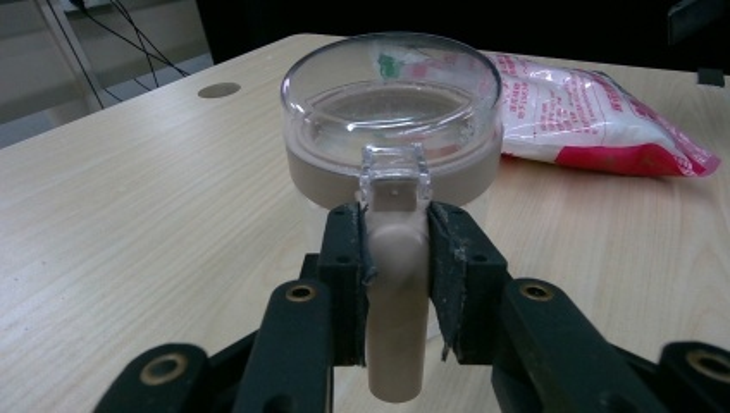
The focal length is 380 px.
nearer item, point (154,183) vs the bag at (594,117) = The bag at (594,117).
the beige latch at (396,317) z distance from camera = 9 cm.
sensor-to-point (131,236) distance = 24 cm.
farthest of point (367,252) and point (266,374) = Point (367,252).
distance camera to point (152,159) = 32 cm.
point (59,97)/point (550,274) farther from lens = Point (59,97).
range the bag at (594,117) to the beige latch at (396,317) = 22 cm.
distance point (550,274) to point (131,236) = 25 cm.
